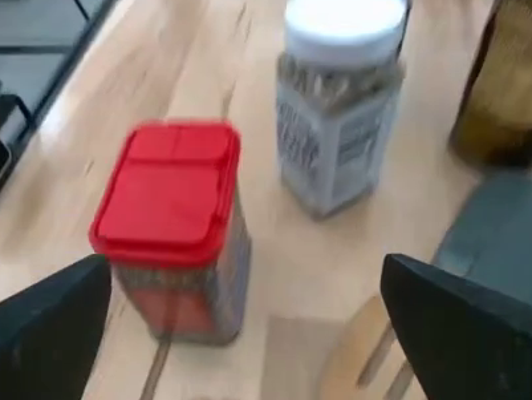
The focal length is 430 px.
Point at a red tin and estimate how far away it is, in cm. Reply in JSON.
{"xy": [171, 226], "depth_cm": 14.6}
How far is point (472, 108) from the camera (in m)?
0.22
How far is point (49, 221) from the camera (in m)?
0.26
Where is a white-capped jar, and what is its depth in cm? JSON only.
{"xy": [341, 93], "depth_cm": 16.9}
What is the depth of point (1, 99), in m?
0.29
